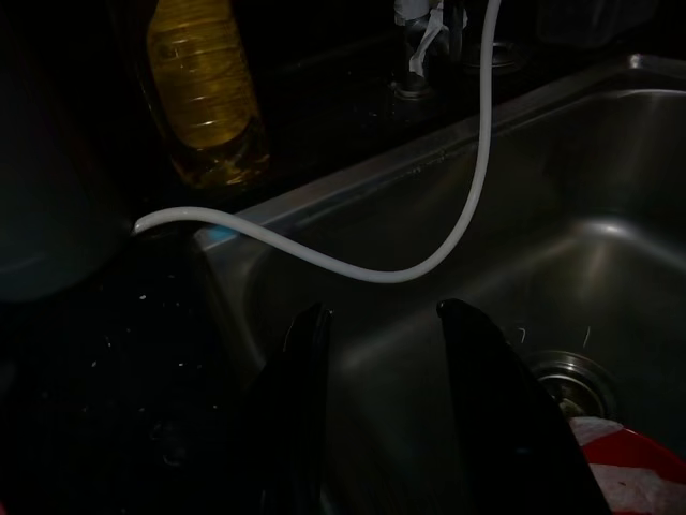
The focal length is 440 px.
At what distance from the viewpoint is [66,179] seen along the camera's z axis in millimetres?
270

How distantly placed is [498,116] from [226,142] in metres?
0.265

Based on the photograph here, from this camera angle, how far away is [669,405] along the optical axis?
16.51 inches

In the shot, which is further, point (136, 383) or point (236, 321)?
point (236, 321)

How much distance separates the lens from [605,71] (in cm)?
48.3

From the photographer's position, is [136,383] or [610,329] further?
[610,329]

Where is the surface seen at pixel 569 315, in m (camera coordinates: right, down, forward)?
(0.252, 0.069, 0.495)

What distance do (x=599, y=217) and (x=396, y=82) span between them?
1.049ft

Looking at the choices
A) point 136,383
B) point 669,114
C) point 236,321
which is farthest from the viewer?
point 669,114

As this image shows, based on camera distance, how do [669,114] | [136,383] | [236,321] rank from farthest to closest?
1. [669,114]
2. [236,321]
3. [136,383]

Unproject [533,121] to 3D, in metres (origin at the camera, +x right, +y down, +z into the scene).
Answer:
(0.191, -0.138, 0.450)

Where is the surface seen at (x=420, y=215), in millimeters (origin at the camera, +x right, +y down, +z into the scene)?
(72, -40, 434)

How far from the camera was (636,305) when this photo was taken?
49.4cm

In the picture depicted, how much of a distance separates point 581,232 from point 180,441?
53.0 centimetres

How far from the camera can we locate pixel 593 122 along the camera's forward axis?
1.593 feet

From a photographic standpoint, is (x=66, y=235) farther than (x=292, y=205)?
No

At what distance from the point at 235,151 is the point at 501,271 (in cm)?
34.1

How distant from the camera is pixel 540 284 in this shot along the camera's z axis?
525 mm

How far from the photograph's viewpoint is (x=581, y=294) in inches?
20.16

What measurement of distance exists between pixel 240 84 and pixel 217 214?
103mm

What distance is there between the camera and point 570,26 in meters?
0.477

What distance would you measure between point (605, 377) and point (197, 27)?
480 millimetres

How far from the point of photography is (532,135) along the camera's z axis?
0.457 meters
